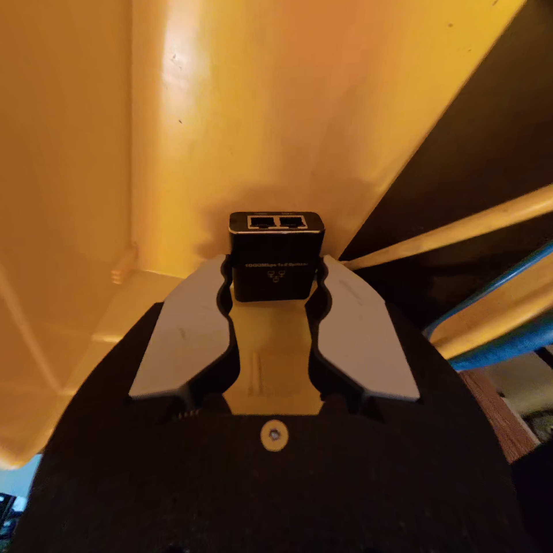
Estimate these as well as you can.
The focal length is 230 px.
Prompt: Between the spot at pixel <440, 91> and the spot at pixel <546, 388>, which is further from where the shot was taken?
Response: The spot at pixel <546, 388>

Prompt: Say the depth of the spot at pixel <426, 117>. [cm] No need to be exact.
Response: 12cm

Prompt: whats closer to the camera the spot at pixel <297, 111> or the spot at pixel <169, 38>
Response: The spot at pixel <169, 38>

